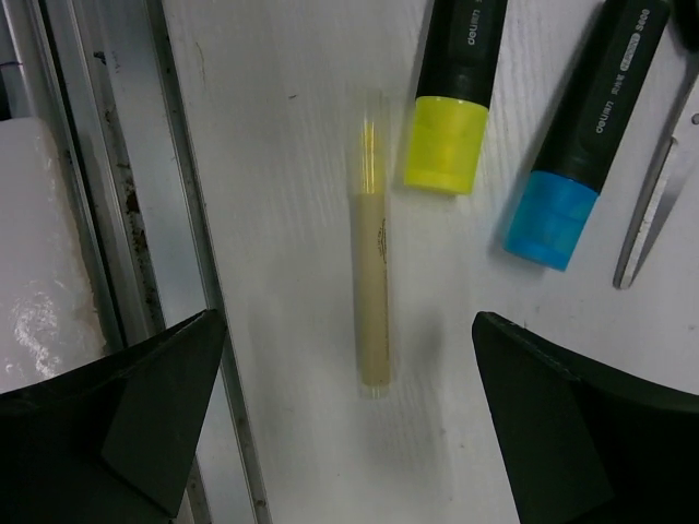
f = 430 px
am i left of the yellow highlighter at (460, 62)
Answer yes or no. Yes
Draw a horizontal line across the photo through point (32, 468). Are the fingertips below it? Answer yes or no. No
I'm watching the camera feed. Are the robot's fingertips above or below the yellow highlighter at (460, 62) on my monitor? Below
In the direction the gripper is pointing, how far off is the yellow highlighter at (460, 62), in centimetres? 6.9 centimetres
